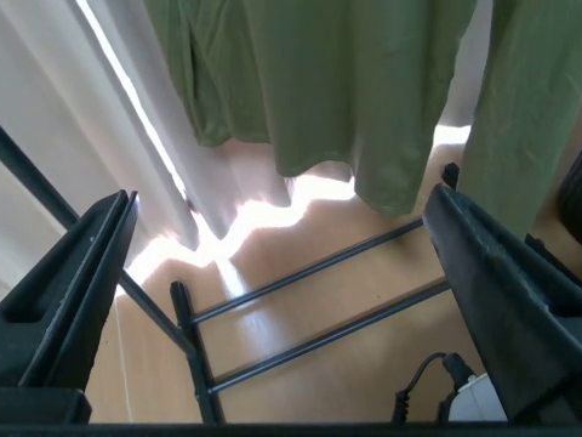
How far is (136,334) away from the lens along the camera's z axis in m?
0.87

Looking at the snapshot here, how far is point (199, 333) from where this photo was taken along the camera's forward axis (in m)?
0.84

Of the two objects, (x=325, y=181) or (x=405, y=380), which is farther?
(x=325, y=181)

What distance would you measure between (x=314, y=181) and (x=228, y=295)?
36.6 cm

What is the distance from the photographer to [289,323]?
0.83m

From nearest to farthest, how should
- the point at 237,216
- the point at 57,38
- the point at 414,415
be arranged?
the point at 57,38 → the point at 414,415 → the point at 237,216

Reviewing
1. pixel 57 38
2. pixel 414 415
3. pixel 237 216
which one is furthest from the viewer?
pixel 237 216

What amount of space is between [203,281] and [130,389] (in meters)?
0.28

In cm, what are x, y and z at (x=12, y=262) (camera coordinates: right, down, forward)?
(-57.9, 9.2, 75.5)

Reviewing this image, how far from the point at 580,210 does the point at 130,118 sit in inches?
35.53

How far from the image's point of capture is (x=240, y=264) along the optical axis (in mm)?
940

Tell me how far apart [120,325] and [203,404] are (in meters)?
0.29

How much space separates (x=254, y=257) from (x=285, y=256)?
7.6 centimetres

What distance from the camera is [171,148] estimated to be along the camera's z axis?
2.306 feet

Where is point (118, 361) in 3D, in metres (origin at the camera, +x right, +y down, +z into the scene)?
(-0.386, 0.318, 0.835)

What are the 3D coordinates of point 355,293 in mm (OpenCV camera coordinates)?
(135, 159, 859)

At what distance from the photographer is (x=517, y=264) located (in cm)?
14.2

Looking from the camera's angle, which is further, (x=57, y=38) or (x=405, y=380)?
(x=405, y=380)

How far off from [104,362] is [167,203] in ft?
1.29

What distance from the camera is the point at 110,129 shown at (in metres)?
0.63

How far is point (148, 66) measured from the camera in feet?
1.92

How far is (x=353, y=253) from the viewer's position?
3.004 feet

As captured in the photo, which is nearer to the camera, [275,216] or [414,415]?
[414,415]
